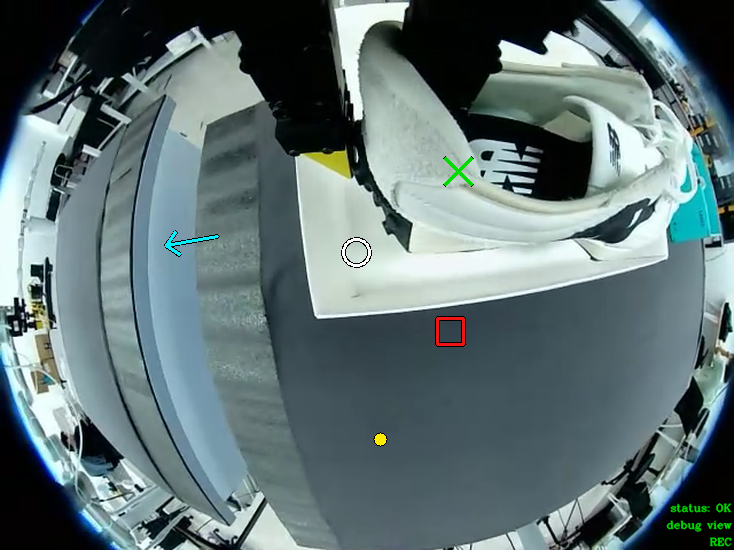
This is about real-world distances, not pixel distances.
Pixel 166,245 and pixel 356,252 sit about 13.4 inches from each other.
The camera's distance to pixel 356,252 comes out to 10.5 inches.
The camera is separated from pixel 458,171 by 2.6 inches.
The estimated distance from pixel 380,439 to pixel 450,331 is 7.0 inches.
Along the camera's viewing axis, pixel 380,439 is 10.6 inches out.
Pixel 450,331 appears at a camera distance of 10.4 inches.
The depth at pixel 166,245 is 12.2 inches.
